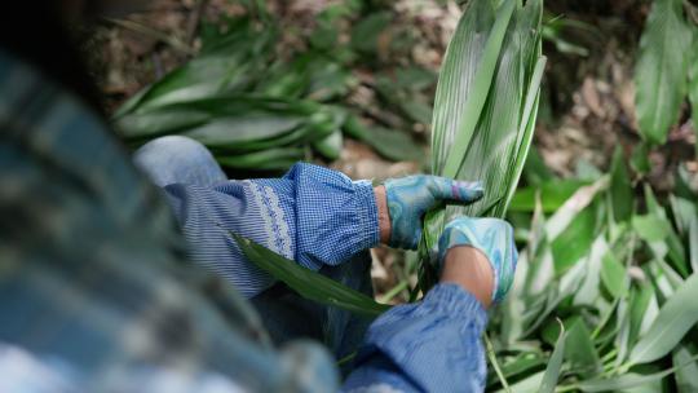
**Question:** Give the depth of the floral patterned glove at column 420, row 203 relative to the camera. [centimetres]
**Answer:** 146.8 cm

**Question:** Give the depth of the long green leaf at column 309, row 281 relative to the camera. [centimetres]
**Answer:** 135.2 cm

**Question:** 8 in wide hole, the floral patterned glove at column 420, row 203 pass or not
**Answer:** yes

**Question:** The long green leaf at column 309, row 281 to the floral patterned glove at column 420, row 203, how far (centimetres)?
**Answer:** 21.4 cm

